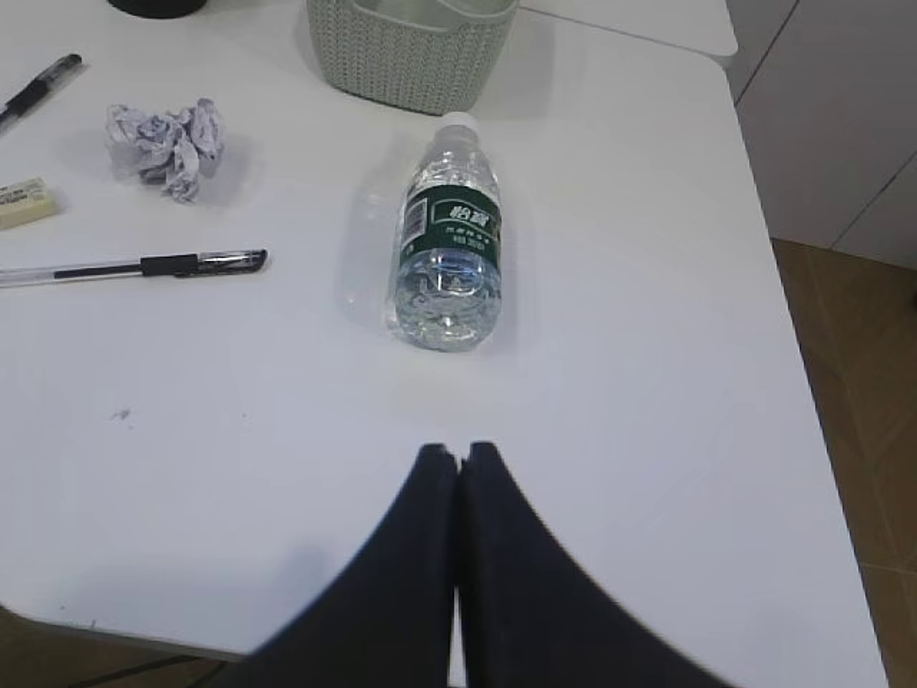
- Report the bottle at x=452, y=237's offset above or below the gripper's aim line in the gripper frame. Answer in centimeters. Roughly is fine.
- 5 cm down
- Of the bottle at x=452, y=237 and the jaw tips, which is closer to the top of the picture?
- the bottle at x=452, y=237
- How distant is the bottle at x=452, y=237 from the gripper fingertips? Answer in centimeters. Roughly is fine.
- 28 cm
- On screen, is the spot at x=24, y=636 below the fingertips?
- yes
